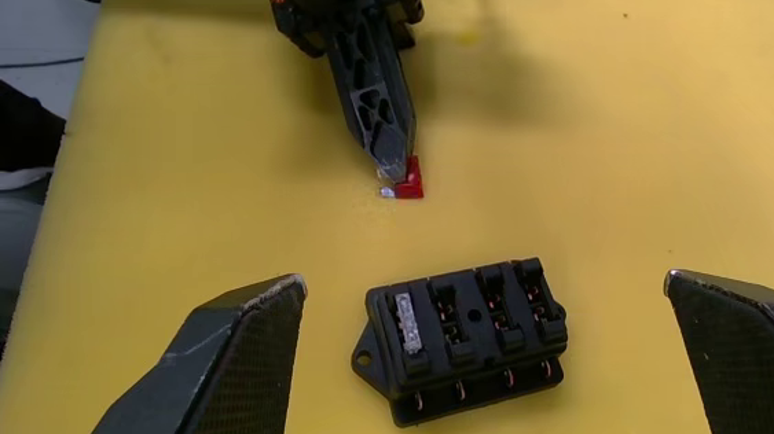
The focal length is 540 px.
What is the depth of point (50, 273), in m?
0.189
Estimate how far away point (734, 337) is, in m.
0.082
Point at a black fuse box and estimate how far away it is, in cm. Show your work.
Position in the image: (474, 338)
Edge pixels: (352, 365), (565, 321)
Apparent size = sqrt((565 - 352)^2 + (365 - 321)^2) = 217 px
Physical size ≈ 7.6 cm
Depth = focal length * physical size / apparent size = 540 * 7.6 / 217 = 18.9 cm
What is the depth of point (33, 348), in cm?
17.7
